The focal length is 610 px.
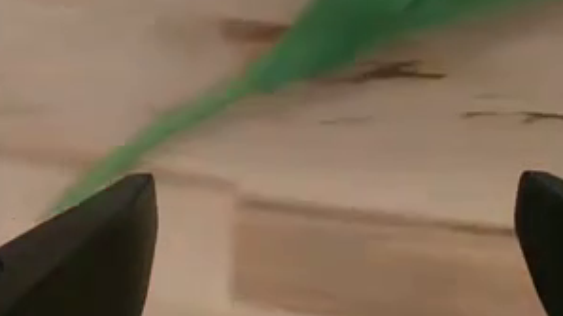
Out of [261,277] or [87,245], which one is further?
[261,277]

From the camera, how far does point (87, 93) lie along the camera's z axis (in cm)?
15.7

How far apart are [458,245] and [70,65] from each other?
0.363ft

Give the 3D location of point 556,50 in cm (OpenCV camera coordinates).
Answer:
(6.0, -2.3, 13.1)

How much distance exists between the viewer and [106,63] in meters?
0.152

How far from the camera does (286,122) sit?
0.153 meters

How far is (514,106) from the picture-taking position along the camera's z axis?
140 mm

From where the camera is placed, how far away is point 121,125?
0.529 ft

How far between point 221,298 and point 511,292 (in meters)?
0.083

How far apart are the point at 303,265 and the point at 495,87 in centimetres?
7.5

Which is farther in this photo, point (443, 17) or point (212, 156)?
point (212, 156)

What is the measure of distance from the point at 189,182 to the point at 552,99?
0.307ft

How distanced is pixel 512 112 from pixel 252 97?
0.202 ft

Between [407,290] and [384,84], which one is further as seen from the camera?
[407,290]

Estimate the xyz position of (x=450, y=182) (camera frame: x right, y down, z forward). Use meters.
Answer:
(0.042, 0.006, 0.155)

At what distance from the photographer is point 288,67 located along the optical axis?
0.469 feet

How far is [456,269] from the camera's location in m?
0.170

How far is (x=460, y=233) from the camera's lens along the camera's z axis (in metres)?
0.163

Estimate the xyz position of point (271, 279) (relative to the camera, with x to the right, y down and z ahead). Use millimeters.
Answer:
(-3, 35, 184)

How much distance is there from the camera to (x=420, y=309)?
0.593 feet

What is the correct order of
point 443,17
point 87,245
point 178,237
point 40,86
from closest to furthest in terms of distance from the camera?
point 87,245, point 443,17, point 40,86, point 178,237

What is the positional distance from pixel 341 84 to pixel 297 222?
0.044 m

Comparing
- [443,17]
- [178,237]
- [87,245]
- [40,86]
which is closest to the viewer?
[87,245]
